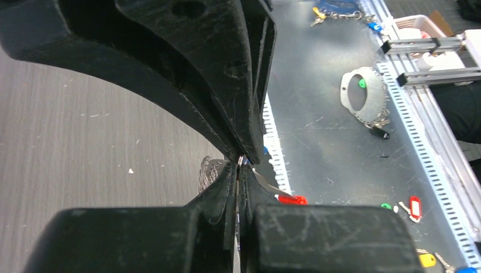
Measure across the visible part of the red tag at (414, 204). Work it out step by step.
Actual size: about 5.0 cm
Edge pixels: (414, 195), (416, 219)
Apparent size = sqrt((416 - 414)^2 + (219 - 195)^2) = 24 px
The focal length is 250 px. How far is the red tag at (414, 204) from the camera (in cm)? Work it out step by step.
Depth = focal length * actual size / apparent size = 250 * 5.0 / 24 = 52.1 cm
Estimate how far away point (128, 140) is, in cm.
51.9
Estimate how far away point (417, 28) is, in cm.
150.2
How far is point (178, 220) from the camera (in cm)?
3.4
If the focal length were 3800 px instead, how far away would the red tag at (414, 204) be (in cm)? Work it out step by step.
Depth = focal length * actual size / apparent size = 3800 * 5.0 / 24 = 791.7 cm
